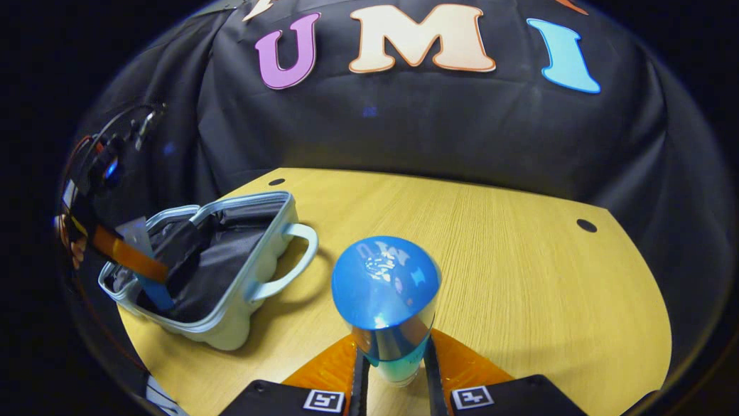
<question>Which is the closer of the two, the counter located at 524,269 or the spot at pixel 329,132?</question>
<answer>Of the two, the counter located at 524,269 and the spot at pixel 329,132, the one nearest the camera is the counter located at 524,269.</answer>
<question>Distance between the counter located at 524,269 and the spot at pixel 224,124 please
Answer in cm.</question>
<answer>distance from the counter located at 524,269 to the spot at pixel 224,124 is roughly 113.8 cm</answer>
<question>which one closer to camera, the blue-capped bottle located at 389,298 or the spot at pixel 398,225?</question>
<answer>Measured from the camera, the closer of the blue-capped bottle located at 389,298 and the spot at pixel 398,225 is the blue-capped bottle located at 389,298.</answer>
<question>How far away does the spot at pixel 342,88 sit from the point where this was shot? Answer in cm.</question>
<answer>The depth of the spot at pixel 342,88 is 56.4 cm.</answer>
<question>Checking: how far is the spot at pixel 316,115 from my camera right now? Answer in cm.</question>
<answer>From where the picture was taken, the spot at pixel 316,115 is about 63.7 cm away.</answer>
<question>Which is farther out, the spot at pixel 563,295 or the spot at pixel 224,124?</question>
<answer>Between the spot at pixel 563,295 and the spot at pixel 224,124, the more distant from the lens is the spot at pixel 224,124.</answer>
